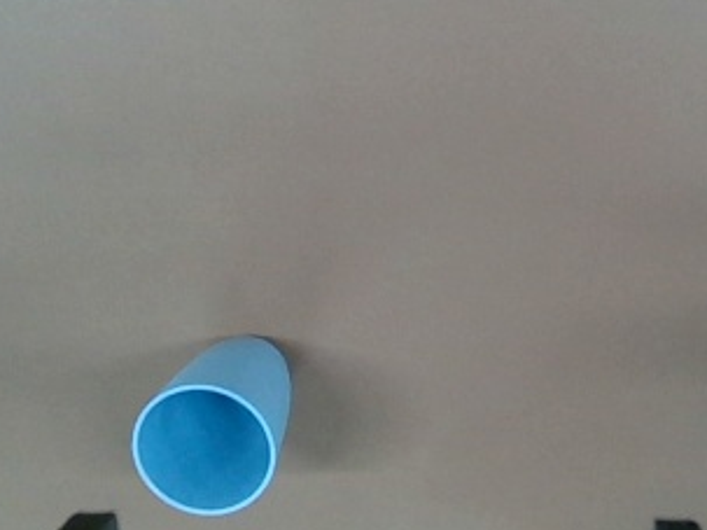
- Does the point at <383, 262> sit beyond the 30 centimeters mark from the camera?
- yes
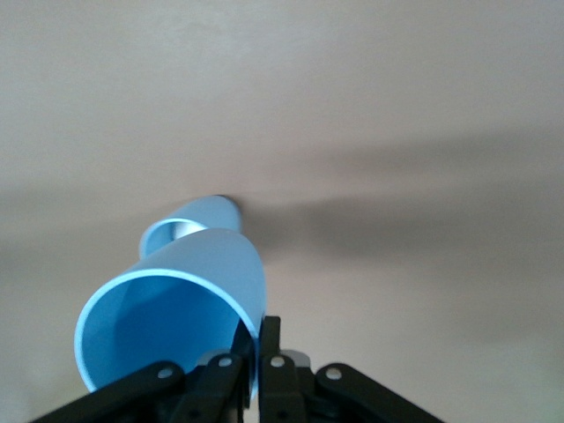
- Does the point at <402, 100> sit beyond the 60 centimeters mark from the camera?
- no
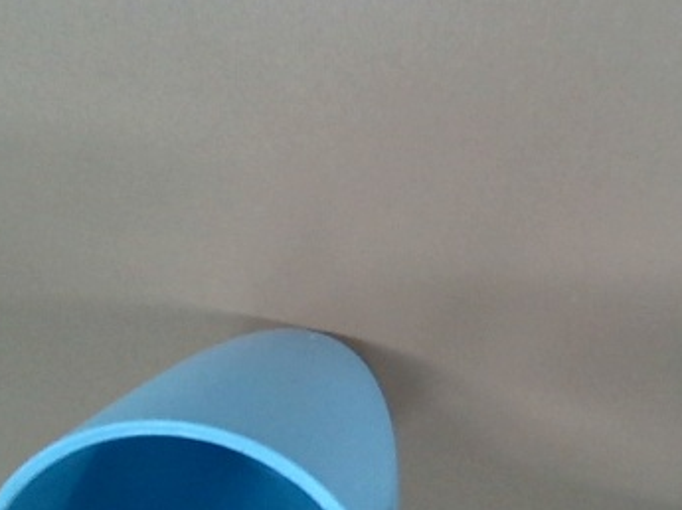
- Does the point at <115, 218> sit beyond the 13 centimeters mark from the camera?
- yes
